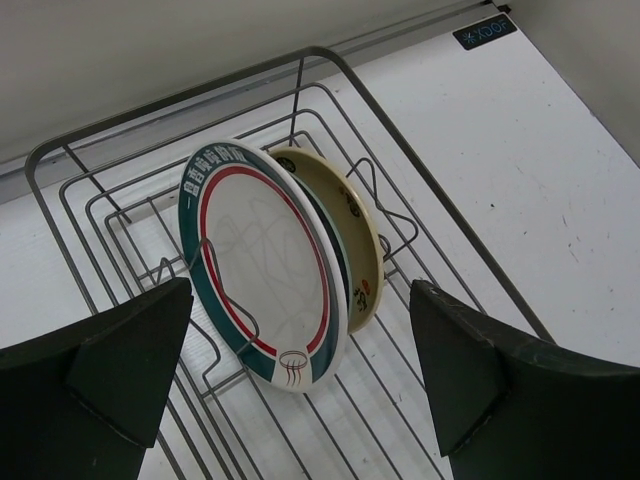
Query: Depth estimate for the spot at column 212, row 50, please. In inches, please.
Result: 14.8 in
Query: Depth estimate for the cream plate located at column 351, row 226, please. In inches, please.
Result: 10.4 in
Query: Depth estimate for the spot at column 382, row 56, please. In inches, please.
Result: 19.4 in
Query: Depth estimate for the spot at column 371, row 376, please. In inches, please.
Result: 14.1 in
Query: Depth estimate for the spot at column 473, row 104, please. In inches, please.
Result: 19.5 in
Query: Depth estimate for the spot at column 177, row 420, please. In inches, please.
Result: 12.3 in
